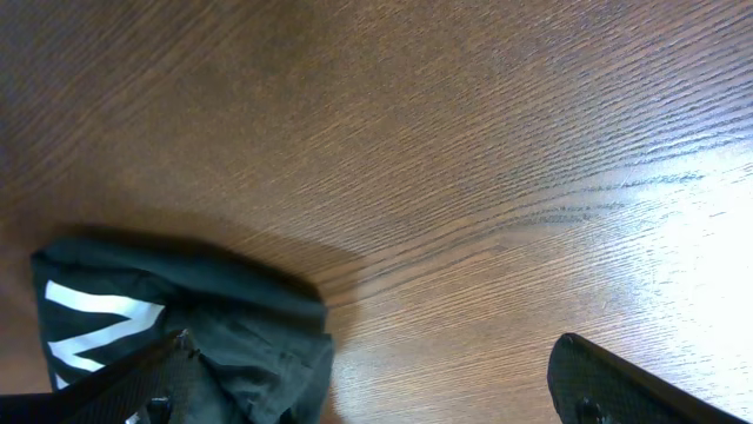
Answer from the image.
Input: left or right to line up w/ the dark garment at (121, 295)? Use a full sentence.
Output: With the gripper as reference, the dark garment at (121, 295) sits to the left.
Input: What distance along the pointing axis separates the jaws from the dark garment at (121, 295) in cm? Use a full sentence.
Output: The dark garment at (121, 295) lies ahead of the gripper tips, along the gripper axis, by 15.5 centimetres.
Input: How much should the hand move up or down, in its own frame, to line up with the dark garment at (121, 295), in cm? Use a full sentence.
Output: The up/down move of the end effector in its own frame that lines it up with the dark garment at (121, 295) is 10.1 centimetres down.
